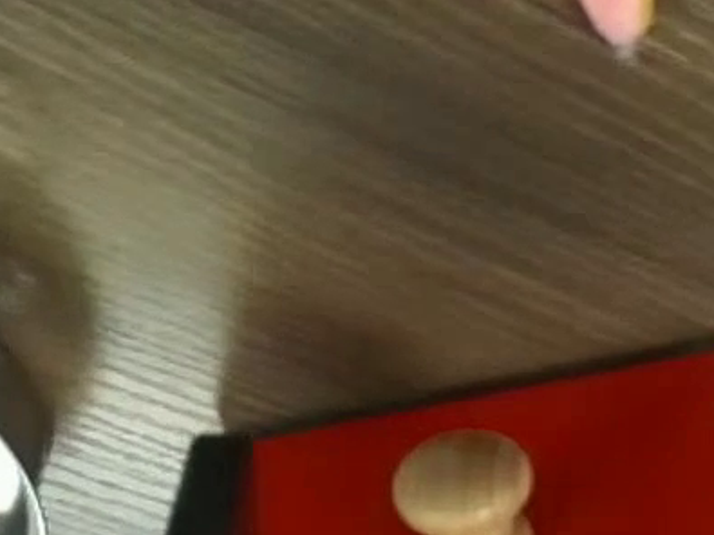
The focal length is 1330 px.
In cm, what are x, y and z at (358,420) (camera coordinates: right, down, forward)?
(0.0, 3.2, 27.8)

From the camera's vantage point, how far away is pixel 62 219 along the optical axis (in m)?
0.259

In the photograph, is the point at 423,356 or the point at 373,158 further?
the point at 423,356

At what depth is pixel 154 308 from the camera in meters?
0.271

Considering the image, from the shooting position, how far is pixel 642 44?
0.772ft

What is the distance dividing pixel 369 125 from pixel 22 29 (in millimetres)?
64

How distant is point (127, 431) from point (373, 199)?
0.079 meters

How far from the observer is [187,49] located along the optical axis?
23.9cm

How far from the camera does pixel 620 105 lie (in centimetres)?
24.2

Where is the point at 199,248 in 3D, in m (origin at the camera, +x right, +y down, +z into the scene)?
(-0.031, -0.004, 0.262)

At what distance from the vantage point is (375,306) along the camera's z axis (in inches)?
10.55

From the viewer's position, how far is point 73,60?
0.241 m

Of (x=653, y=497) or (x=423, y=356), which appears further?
(x=423, y=356)

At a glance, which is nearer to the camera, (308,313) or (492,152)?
(492,152)

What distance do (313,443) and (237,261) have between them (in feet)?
0.137

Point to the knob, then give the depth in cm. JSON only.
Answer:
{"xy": [463, 499], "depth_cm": 21.8}

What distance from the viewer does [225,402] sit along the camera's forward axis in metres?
0.283

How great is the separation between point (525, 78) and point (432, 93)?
0.055 feet
